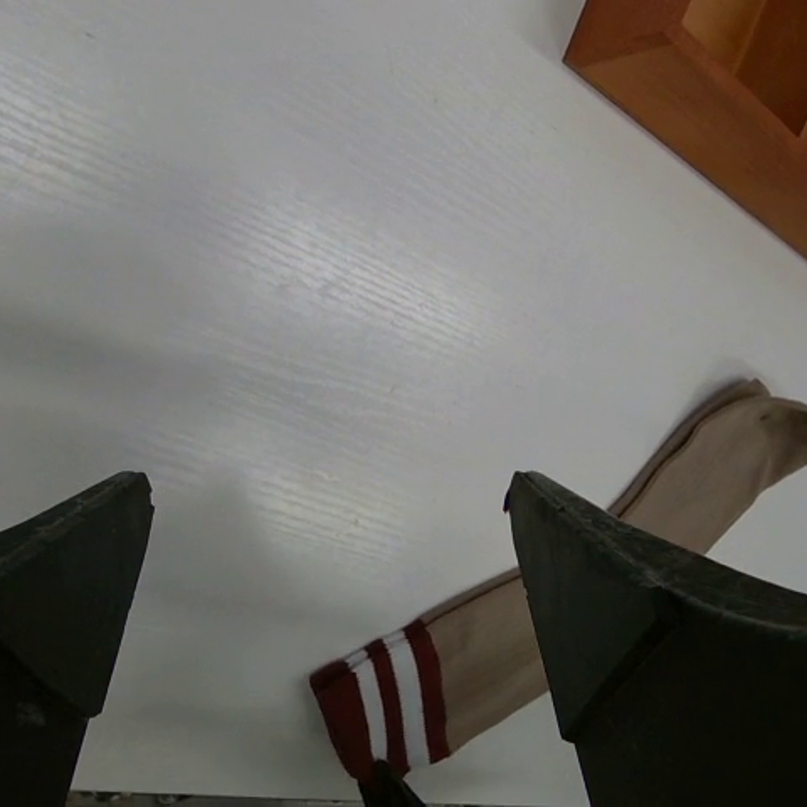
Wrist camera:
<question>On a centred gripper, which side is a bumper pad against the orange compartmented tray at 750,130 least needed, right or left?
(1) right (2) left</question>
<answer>2</answer>
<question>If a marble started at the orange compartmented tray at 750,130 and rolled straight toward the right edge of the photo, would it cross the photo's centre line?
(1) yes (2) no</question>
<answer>2</answer>
